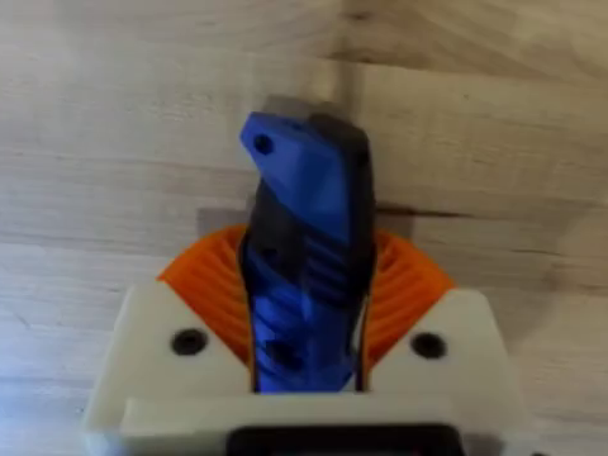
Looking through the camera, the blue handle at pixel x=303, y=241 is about 17.6 cm away.
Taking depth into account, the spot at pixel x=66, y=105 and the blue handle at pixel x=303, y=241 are 10.5 cm apart.
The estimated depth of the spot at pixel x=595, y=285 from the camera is 21.7 cm.
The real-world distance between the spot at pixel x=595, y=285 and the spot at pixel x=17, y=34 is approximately 26.4 cm.
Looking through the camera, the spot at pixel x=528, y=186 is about 19.4 cm away.
